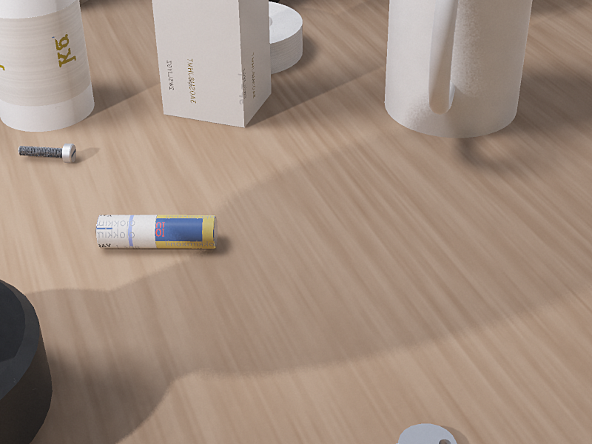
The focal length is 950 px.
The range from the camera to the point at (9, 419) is 0.303 meters.
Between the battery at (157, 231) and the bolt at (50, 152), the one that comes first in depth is the battery.
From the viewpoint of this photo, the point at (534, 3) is 0.624 meters away.
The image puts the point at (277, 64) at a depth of 0.543 meters.
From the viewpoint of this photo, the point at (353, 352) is 0.357 meters away.
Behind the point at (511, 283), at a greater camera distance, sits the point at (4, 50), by 0.080 meters.
